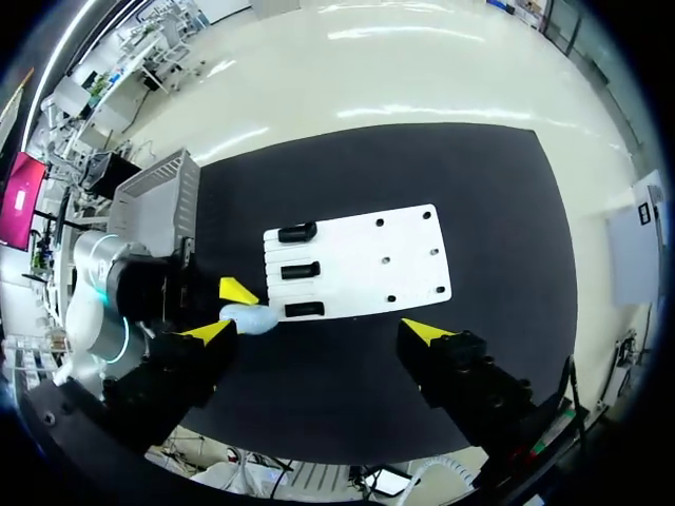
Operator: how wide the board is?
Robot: 15.8 cm.
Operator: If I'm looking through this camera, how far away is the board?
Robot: 34.2 cm.
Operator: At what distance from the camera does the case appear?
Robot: 18.3 cm.
